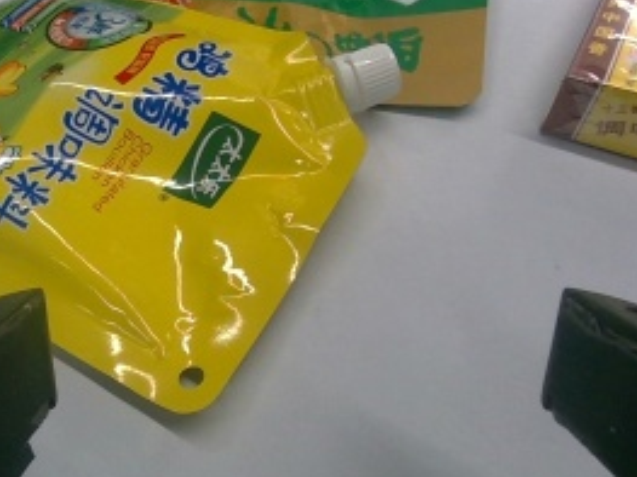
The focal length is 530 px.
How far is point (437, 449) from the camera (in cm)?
13.2
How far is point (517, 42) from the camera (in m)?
0.222
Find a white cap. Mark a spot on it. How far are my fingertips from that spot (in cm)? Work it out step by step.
Where the fingertips would meet: at (292, 308), depth ≈ 11.2 cm
White cap: at (366, 71), depth ≈ 18.6 cm
Ahead = object depth − fingertip depth = 18.6 − 11.2 = 7.4 cm
Right of the fingertips ≈ 3.2 cm
Down from the fingertips ≈ -8.0 cm
Distance = √(ahead² + right² + down²) = √(7.4² + 3.2² + (-8.0)²) = 11.4 cm
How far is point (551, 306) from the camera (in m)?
0.152
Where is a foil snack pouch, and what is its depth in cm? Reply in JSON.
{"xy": [100, 151], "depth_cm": 17.8}
